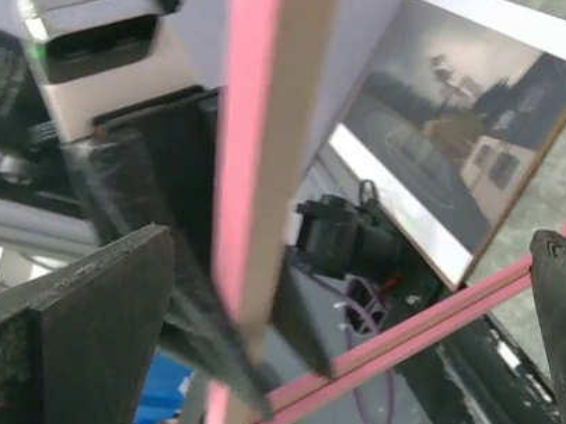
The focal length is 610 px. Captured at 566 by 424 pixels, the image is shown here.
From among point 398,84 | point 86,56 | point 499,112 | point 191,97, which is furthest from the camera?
point 398,84

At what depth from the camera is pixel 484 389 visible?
0.575m

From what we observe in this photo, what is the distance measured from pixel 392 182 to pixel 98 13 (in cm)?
61.3

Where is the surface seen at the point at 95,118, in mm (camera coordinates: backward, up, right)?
(-250, 37, -72)

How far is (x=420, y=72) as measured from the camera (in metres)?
0.803

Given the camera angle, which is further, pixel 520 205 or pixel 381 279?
pixel 381 279

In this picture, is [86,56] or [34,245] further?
[34,245]

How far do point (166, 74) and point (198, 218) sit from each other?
63mm

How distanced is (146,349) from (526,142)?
55.2 centimetres

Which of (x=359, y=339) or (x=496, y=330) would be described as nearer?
(x=496, y=330)

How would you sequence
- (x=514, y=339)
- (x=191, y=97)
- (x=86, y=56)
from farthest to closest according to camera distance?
(x=514, y=339), (x=191, y=97), (x=86, y=56)

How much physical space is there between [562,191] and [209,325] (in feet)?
1.418

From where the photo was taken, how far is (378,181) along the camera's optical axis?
2.680 feet

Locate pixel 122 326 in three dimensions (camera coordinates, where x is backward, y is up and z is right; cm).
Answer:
(-12.6, -2.2, -3.0)

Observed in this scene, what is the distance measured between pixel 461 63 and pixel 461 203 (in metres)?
0.190

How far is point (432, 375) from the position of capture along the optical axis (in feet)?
2.086

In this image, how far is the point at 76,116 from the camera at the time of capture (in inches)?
9.77

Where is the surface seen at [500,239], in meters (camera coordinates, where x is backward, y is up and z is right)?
(-0.605, -0.030, 0.224)

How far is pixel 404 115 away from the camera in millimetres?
811

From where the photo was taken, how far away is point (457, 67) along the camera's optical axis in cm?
73.5

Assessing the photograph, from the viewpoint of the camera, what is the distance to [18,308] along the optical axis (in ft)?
0.324

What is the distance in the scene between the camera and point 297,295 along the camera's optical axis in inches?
9.89
